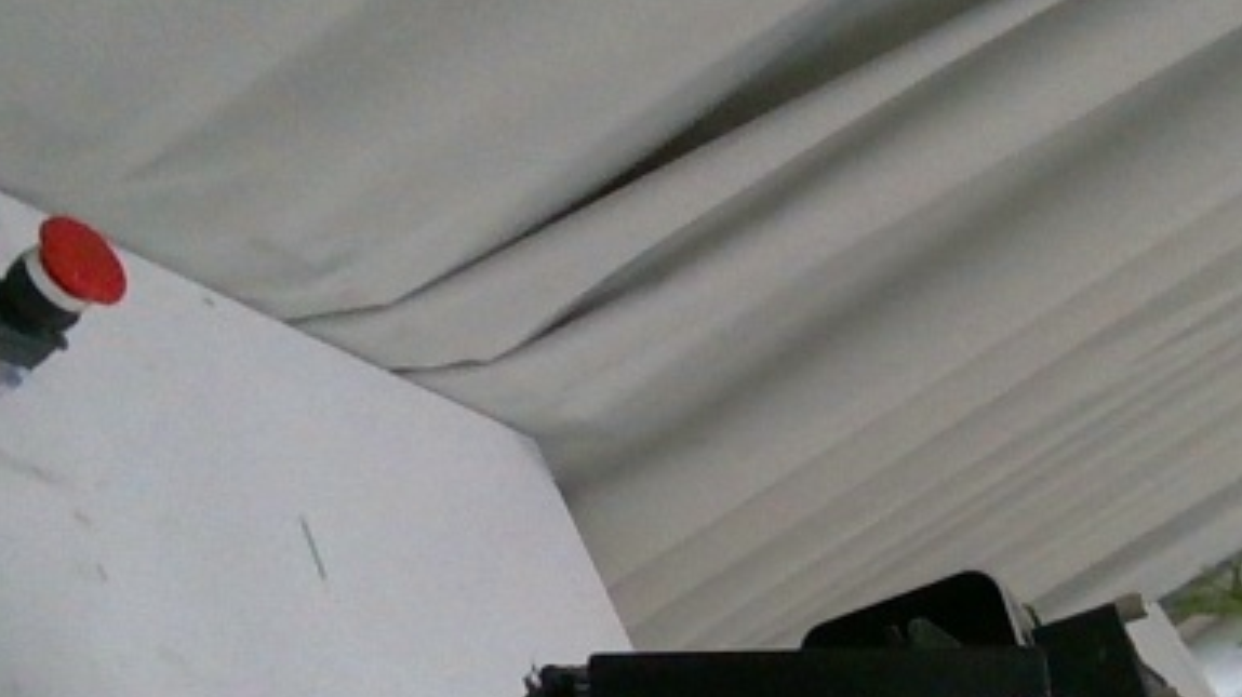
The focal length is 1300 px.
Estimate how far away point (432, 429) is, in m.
0.91
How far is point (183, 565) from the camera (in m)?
0.56
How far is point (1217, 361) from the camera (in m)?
1.43
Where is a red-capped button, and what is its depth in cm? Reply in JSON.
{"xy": [76, 257], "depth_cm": 47.8}
